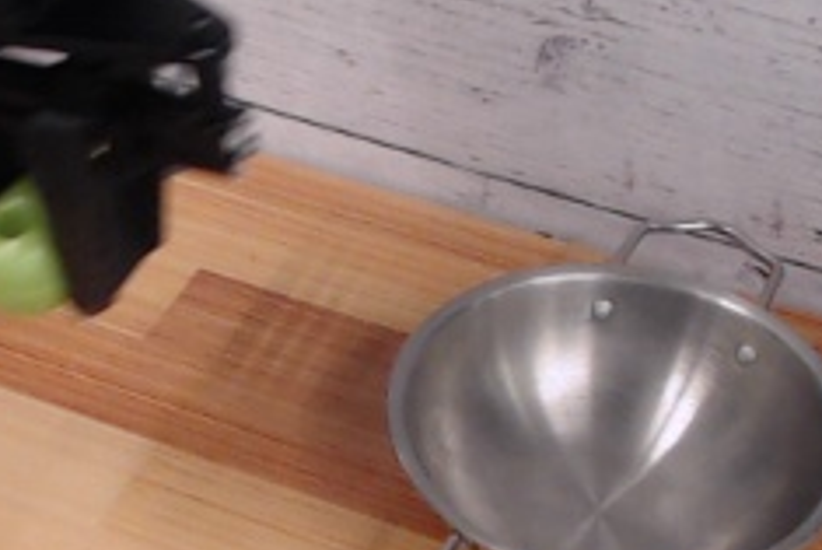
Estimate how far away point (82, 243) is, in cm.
40.6
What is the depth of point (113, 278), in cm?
42.7
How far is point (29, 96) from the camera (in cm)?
39.9
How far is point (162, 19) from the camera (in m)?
0.376
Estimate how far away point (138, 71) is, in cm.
39.7
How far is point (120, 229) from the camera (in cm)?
42.4
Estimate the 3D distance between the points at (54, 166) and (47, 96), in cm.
1.3
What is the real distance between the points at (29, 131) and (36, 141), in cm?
0.2
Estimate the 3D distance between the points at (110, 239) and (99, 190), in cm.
2.6
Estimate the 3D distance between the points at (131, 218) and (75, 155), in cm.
3.8
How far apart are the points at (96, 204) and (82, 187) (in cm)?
0.5
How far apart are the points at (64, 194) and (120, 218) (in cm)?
2.6
